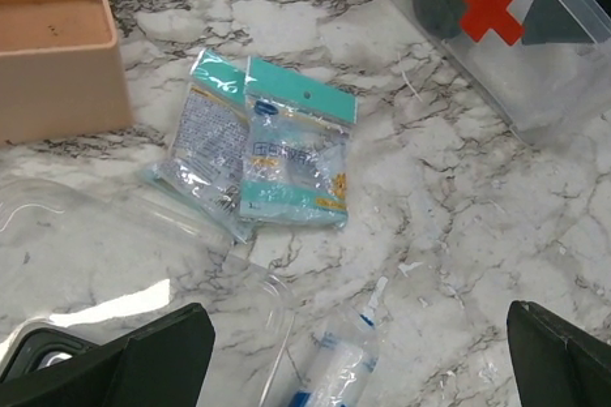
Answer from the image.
[request] After a left-right flip of the image, is the teal-topped packet at (302, 119) to the right or left of the red cross?
[reply] right
[request] An arrow drawn on the photo from the red cross to the teal header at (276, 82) points which way horizontally, left or right?
[reply] left
[request] Trimming the picture strip by strip from its top, does the red cross survive longer than the teal-topped packet at (302, 119)?
[reply] no
